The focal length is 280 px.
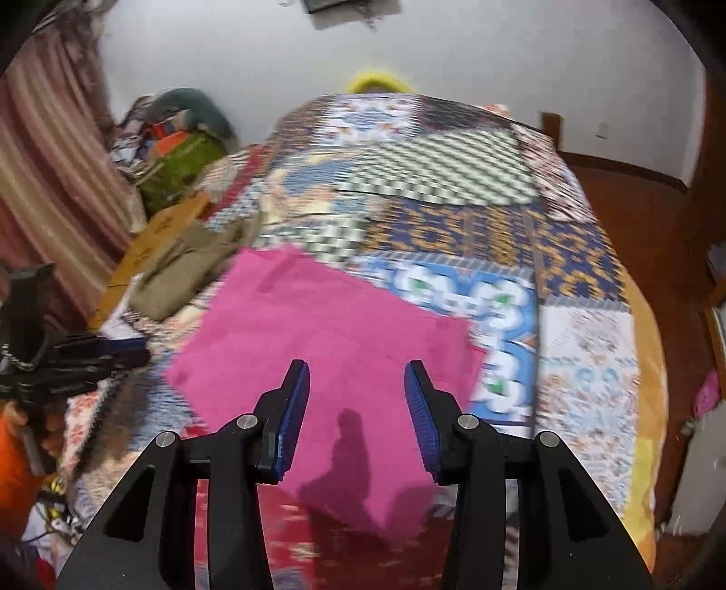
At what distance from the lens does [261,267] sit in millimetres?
266

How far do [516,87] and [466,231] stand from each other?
1305 mm

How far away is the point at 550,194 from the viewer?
27.7 cm

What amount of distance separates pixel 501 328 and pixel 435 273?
0.077 m

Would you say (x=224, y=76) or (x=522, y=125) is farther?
(x=224, y=76)

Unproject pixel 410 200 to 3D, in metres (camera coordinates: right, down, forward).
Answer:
(0.071, -0.129, 0.341)

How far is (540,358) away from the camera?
0.182 metres

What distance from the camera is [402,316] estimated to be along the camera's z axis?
210 mm

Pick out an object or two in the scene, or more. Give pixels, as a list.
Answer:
- striped curtain (50,191)
- white wall (409,50)
- cardboard box (154,245)

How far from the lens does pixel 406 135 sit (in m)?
0.453

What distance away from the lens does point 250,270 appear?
0.269 meters

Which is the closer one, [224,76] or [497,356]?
[497,356]

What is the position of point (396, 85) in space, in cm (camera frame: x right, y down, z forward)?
(20.1, -103.5, 104.7)

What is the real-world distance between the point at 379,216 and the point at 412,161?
0.157 meters

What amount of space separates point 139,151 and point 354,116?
1.589 meters

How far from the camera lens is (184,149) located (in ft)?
3.934

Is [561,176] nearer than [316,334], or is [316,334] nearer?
[316,334]

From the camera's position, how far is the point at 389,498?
135 mm
